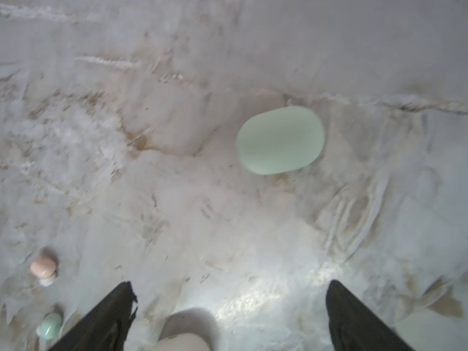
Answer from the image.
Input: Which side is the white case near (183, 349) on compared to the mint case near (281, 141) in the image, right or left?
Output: left
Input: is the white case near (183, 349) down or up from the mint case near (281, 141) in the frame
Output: down
